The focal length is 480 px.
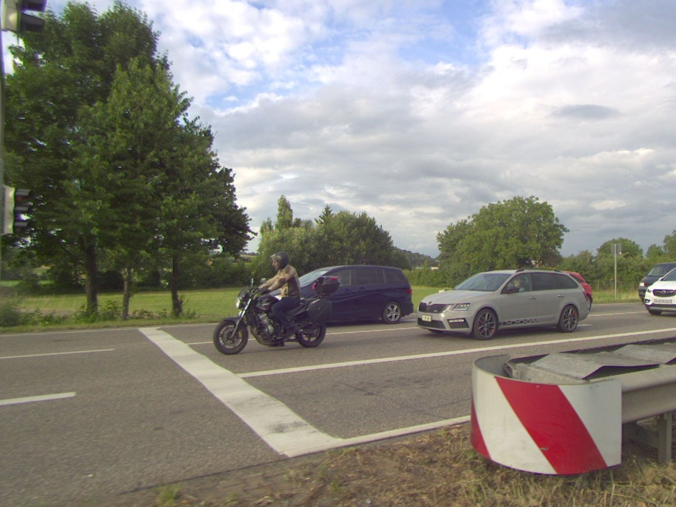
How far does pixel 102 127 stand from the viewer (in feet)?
57.7

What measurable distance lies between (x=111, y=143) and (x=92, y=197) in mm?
2008

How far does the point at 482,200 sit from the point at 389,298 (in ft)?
224

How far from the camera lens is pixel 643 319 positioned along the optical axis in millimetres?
12292

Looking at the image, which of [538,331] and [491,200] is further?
[491,200]

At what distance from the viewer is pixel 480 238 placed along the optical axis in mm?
71113

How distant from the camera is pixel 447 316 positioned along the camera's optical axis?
9.70 meters

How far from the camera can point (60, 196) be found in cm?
1879

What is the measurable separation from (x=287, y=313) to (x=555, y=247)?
69117 millimetres

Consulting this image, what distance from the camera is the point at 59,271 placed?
6234 cm

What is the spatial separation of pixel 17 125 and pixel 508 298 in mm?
17955

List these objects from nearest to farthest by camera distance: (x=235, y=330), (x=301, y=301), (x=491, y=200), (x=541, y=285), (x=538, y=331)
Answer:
(x=235, y=330) < (x=301, y=301) < (x=538, y=331) < (x=541, y=285) < (x=491, y=200)

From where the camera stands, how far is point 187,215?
17.4 m

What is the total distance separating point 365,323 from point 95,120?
13470 millimetres

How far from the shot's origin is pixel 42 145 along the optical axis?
20542 mm

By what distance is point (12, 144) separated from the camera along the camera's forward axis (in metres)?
18.9

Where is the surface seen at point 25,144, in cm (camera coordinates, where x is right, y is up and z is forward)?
(-1243, 417, 2037)

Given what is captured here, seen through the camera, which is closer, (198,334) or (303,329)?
(303,329)

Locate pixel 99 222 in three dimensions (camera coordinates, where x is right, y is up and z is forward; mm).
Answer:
(-8270, 1059, 17582)

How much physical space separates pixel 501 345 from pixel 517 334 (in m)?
1.44

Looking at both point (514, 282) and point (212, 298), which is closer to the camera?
point (514, 282)

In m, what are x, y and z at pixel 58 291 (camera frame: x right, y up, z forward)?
(-33.19, -4.38, 60.59)

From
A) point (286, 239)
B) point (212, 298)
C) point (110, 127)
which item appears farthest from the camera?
point (286, 239)
